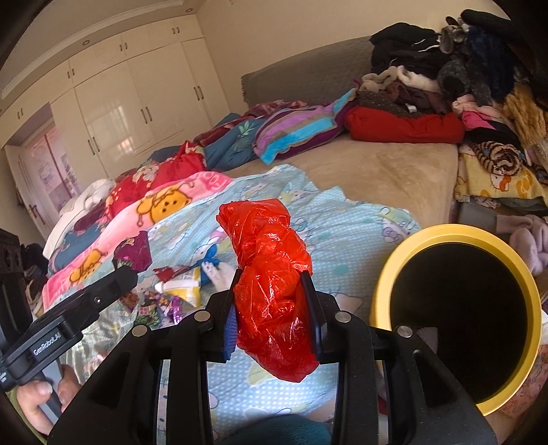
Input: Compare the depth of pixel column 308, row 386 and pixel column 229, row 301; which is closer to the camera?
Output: pixel column 229, row 301
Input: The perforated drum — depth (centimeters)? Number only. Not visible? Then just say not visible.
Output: not visible
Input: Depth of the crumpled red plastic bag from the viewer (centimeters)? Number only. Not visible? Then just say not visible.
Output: 9.6
